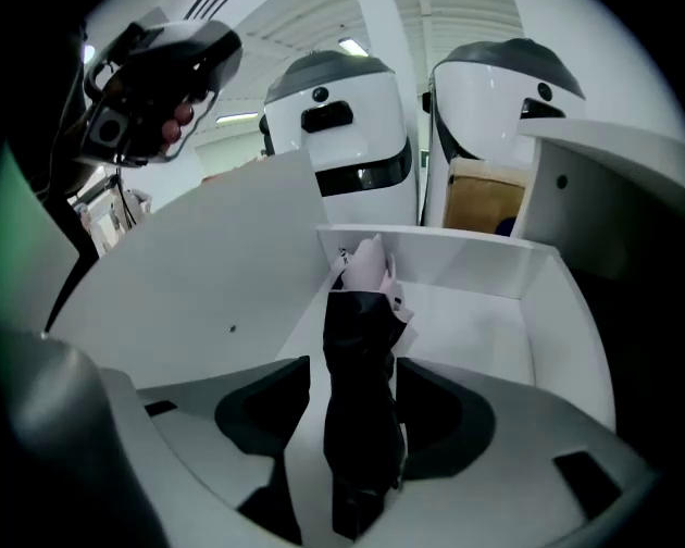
Prompt: Estimate the distance between the camera and the umbrella near (361, 356). Report lengths in centimeters. No need to be exact. Tell me briefly.
Response: The umbrella near (361, 356) sits about 12 cm away.

Prompt: Estimate the distance between the camera and the spot at pixel (283, 298). Report lengths in centimeters. No need to be exact. Tell me briefly.
Response: The spot at pixel (283, 298) sits about 20 cm away.

Prompt: Estimate the distance between the camera and the spot at pixel (360, 196). Report lengths in centimeters. No need to be exact. Tell me briefly.
Response: The spot at pixel (360, 196) sits about 59 cm away.

Prompt: Estimate the distance between the camera and the spot at pixel (276, 225). Report lengths in centimeters. No need to be exact. Tell me briefly.
Response: The spot at pixel (276, 225) sits about 17 cm away.

